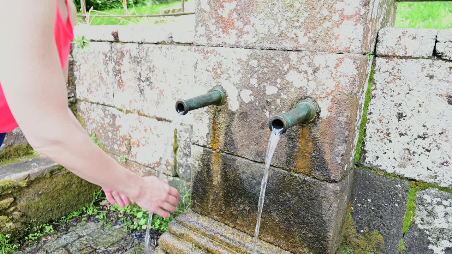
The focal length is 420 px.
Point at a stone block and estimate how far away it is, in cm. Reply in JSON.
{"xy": [278, 96], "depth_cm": 188.1}
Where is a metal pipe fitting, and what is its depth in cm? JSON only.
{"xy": [202, 101], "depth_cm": 192.2}
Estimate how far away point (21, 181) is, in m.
2.821
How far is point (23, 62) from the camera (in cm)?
119.4
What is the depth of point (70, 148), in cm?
133.2
